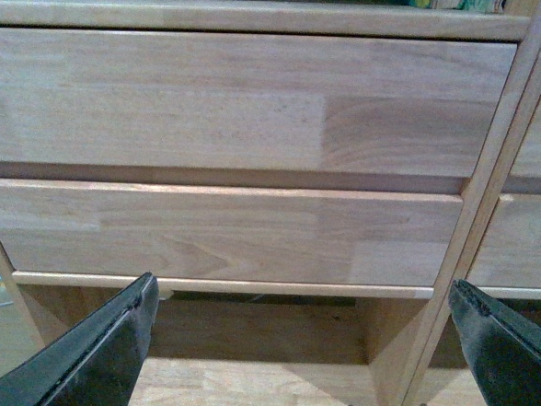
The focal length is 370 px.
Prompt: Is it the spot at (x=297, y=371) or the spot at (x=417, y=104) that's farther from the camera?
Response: The spot at (x=297, y=371).

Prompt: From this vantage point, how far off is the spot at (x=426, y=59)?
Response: Roughly 33.7 centimetres.

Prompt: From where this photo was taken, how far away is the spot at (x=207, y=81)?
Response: Roughly 35.3 centimetres.

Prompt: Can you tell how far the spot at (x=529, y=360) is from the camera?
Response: Roughly 7.3 centimetres.

